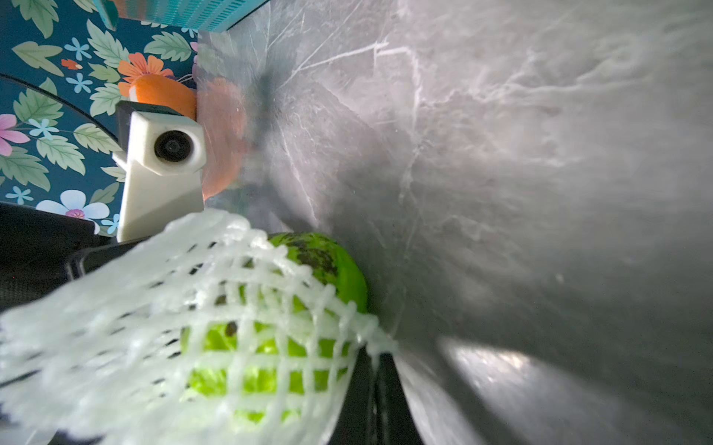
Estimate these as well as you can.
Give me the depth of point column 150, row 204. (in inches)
6.4 in
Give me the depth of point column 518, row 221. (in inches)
3.0 in
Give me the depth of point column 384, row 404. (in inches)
2.7 in
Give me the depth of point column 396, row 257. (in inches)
4.4 in
